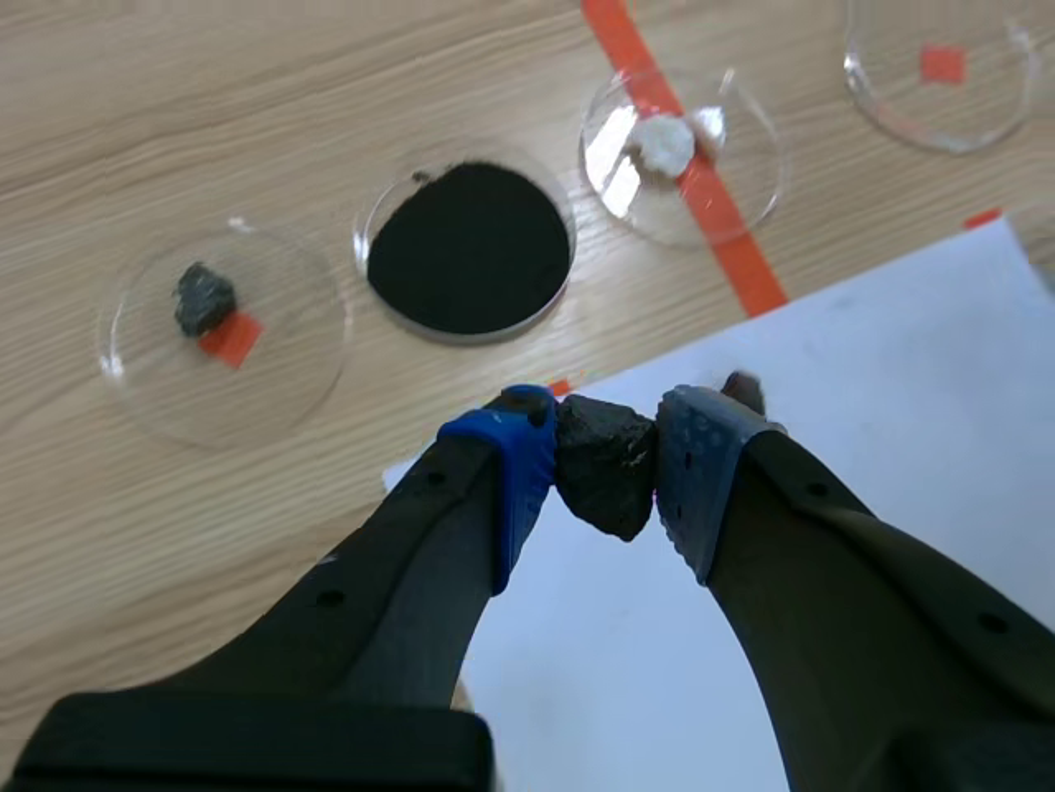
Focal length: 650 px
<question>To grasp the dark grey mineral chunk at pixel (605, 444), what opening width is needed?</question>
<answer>~2.2 centimeters</answer>
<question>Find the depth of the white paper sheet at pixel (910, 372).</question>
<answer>~27.2 centimeters</answer>
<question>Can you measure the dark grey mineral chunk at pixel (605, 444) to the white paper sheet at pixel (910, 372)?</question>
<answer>~19.6 centimeters</answer>
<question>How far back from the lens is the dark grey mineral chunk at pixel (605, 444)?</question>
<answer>~14.1 centimeters</answer>
